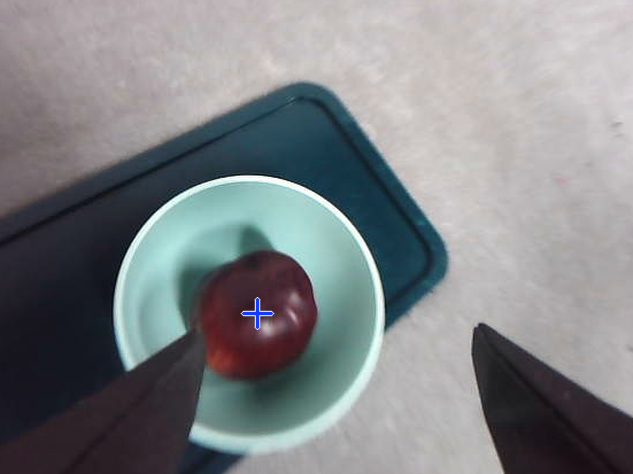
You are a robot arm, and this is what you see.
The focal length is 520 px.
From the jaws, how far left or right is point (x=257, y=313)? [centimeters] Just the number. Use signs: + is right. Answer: -3.8
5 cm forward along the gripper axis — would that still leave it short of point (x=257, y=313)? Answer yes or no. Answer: yes
